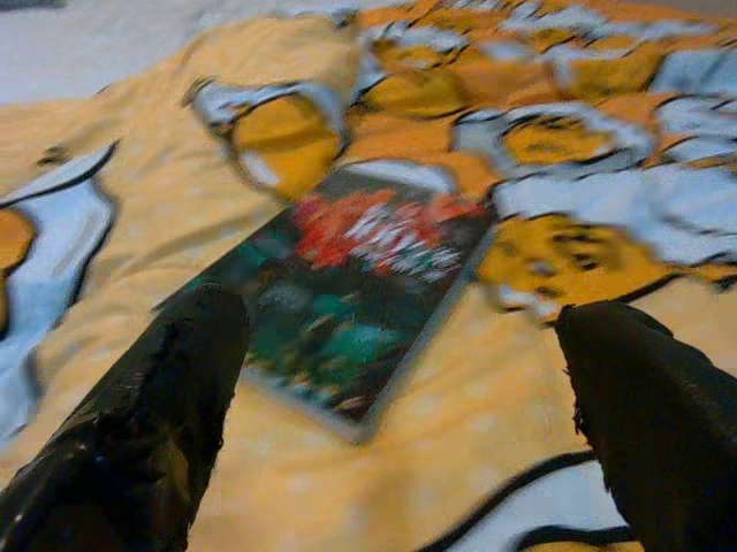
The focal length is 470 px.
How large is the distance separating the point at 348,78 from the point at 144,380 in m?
0.456

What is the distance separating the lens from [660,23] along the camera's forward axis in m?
0.815

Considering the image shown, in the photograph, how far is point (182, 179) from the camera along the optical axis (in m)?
0.353

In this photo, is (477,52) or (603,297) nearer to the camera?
(603,297)

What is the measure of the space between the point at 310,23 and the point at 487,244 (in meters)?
0.346

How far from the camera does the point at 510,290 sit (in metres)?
0.296

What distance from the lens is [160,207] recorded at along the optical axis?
33.3 cm

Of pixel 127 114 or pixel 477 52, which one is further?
pixel 477 52

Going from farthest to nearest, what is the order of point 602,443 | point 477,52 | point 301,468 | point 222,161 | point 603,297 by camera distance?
point 477,52 → point 222,161 → point 603,297 → point 301,468 → point 602,443

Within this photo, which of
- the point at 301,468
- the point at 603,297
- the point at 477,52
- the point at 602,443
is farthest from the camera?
the point at 477,52

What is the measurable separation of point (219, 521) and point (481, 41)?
729mm

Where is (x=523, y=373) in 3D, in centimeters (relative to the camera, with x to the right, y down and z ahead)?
(8.0, 5.3, 24.3)

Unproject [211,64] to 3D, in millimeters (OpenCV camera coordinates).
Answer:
(-163, -215, 482)

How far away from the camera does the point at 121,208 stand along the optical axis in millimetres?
332

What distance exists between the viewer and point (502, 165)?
0.425 m

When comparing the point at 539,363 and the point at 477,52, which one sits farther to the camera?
the point at 477,52

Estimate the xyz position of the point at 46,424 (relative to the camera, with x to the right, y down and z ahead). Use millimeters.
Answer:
(-149, 71, 216)

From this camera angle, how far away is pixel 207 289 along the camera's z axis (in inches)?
3.58

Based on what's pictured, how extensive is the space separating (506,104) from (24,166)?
493mm

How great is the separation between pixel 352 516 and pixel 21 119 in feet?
1.821

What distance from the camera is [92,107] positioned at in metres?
0.497

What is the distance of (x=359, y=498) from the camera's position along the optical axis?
0.646ft

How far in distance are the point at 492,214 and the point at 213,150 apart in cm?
22.6
